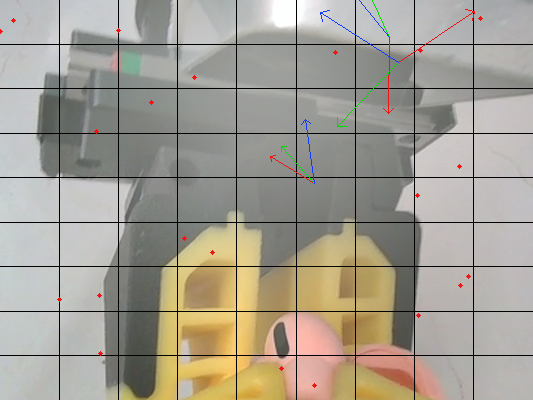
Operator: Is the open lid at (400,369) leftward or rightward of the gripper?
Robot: Right
